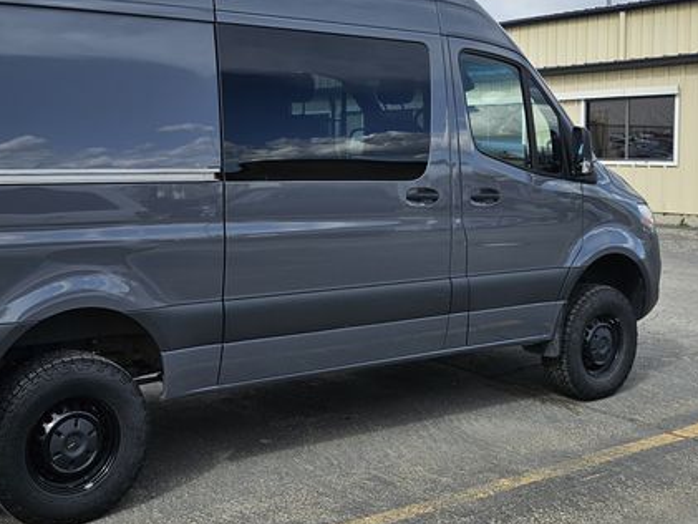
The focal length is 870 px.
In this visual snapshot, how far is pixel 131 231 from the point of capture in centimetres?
381

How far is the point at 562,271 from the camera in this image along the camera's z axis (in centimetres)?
573

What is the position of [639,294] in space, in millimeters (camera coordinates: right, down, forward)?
(1979, 204, 6348)

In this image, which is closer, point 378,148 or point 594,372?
point 378,148

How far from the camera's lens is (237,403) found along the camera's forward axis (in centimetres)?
570

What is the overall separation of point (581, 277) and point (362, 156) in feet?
6.96

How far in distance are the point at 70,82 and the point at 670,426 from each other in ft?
13.2

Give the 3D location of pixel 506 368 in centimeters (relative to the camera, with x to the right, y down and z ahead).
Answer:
(116, 79, 684)

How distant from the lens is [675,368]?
696 centimetres

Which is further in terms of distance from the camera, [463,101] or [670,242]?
[670,242]

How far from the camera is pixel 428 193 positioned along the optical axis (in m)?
4.93

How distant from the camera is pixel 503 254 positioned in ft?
17.6

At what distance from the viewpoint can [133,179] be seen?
3791 millimetres

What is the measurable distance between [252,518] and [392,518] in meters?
0.62

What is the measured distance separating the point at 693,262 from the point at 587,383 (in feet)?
25.8

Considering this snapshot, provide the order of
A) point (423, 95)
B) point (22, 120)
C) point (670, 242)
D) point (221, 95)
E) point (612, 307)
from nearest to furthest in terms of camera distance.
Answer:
point (22, 120) → point (221, 95) → point (423, 95) → point (612, 307) → point (670, 242)

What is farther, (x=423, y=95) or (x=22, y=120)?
(x=423, y=95)

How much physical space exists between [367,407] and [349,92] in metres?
2.13

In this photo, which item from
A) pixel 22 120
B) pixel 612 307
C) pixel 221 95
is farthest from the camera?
pixel 612 307

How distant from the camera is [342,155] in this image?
14.9 feet

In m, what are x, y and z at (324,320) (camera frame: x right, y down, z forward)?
(-0.14, 0.30, 4.61)

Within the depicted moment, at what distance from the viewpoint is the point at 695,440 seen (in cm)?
530

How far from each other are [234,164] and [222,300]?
658 millimetres
